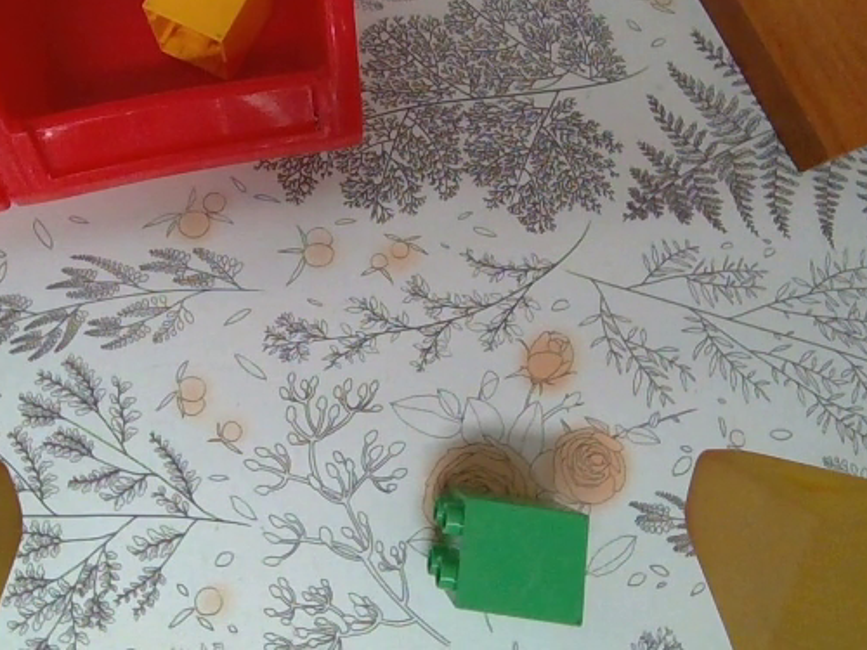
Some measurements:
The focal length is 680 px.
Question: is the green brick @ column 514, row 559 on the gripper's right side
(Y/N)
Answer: Y

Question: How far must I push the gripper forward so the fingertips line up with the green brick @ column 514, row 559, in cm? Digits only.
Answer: 7.2

